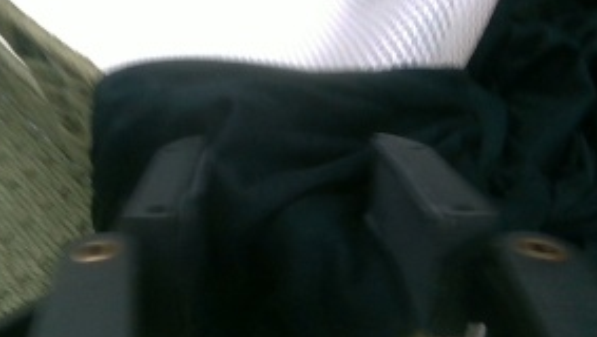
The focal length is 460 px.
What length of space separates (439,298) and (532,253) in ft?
0.050

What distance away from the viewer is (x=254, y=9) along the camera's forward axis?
1.110 ft

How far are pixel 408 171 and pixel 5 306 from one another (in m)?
0.193

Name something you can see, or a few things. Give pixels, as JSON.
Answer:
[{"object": "cloth", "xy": [306, 121]}]

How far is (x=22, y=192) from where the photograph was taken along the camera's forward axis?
22.5cm

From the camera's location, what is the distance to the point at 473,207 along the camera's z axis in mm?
76

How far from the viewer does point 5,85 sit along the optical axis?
24.2 centimetres

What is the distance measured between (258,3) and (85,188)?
196mm

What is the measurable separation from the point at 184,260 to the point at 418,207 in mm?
39

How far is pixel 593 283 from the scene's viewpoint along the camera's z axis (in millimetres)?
66

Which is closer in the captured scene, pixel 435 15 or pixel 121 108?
pixel 121 108

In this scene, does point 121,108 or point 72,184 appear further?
point 72,184

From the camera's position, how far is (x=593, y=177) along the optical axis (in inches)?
8.46

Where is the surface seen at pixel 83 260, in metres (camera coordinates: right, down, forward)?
(-0.032, 0.014, 0.065)

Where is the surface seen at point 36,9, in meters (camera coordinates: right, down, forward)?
(-0.193, -0.117, 0.311)

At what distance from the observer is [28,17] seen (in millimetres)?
135

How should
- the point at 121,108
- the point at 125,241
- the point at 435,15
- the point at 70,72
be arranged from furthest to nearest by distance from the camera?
1. the point at 435,15
2. the point at 70,72
3. the point at 121,108
4. the point at 125,241

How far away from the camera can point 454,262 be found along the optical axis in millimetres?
75
